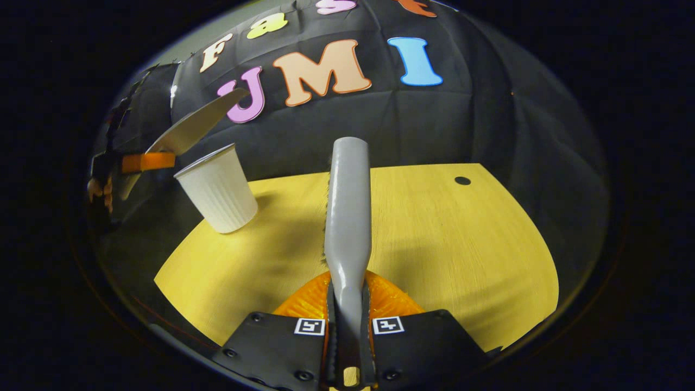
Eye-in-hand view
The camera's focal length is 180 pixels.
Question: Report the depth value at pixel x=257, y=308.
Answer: 200mm

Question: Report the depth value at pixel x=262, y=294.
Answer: 222mm

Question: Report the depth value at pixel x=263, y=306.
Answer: 204mm

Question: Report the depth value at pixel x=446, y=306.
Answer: 160mm

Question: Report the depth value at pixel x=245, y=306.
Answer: 203mm

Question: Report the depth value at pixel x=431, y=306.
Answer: 168mm

